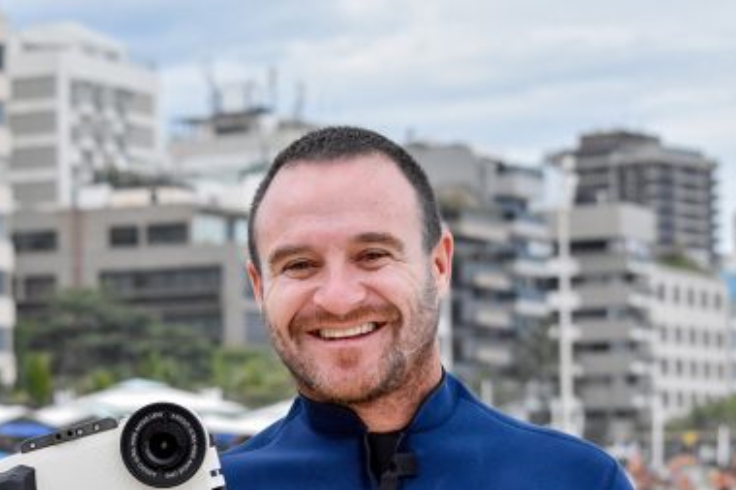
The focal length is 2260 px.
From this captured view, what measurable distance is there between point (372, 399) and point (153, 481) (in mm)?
479

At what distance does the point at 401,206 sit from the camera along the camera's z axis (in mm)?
2837

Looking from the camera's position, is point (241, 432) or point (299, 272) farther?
point (241, 432)

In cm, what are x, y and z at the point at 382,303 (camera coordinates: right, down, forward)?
(2, 7, 278)

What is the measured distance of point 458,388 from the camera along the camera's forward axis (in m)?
2.94

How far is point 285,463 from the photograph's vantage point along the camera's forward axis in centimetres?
284

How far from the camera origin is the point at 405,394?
2845 millimetres

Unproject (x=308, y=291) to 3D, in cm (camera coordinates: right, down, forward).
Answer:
(-7, 6, 278)

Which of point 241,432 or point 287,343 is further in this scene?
point 241,432

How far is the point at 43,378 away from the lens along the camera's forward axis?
75.5 m

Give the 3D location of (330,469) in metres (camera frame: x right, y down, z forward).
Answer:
(-0.05, 0.28, 2.82)

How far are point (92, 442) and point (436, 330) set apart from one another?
1.91 ft

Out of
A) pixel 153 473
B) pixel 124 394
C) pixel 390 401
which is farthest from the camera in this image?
pixel 124 394

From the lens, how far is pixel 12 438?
52.9 m

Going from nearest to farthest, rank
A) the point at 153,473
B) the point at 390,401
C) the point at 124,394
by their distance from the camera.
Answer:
the point at 153,473
the point at 390,401
the point at 124,394

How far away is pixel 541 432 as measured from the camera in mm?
2871

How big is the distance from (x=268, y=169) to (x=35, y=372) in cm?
7386

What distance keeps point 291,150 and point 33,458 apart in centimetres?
62

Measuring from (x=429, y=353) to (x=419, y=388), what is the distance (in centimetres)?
5

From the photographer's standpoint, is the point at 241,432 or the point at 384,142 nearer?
the point at 384,142

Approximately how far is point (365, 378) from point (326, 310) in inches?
3.9

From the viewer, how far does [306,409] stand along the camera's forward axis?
287 cm

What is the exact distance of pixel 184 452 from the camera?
2.43 meters
